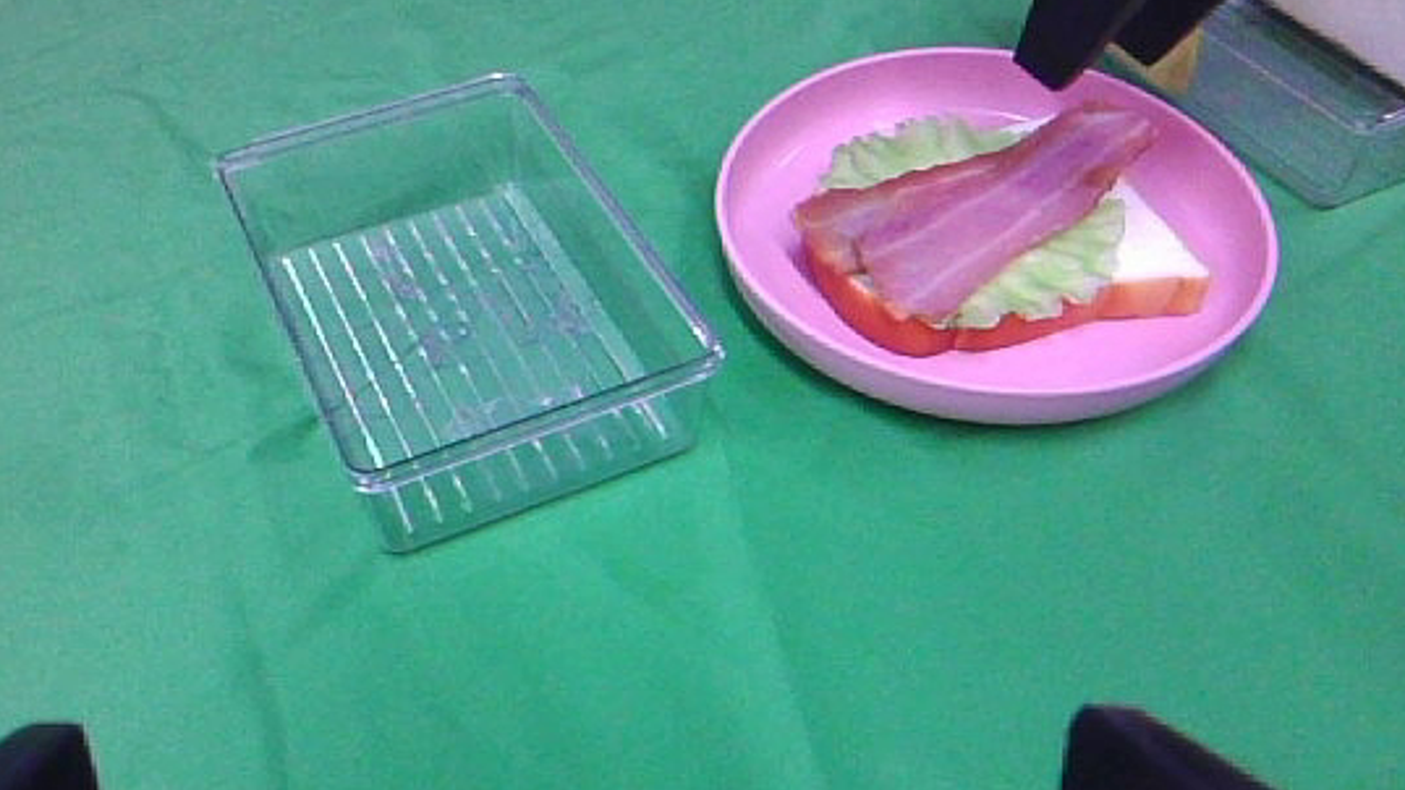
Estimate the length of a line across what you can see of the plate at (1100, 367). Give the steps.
Actual span: about 20.5 cm
Opposite edges: (721, 176), (1265, 300)
Span in the image = sqrt((1265 - 721)^2 + (300 - 176)^2) = 558 px
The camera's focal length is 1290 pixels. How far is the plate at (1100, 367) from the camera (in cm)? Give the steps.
Distance = focal length * actual span / span in the image = 1290 * 20.5 / 558 = 47.4 cm
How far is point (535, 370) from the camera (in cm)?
49.6
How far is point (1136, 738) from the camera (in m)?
0.109
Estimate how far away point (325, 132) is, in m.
0.522
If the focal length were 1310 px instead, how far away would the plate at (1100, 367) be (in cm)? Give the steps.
Distance = focal length * actual span / span in the image = 1310 * 20.5 / 558 = 48.1 cm
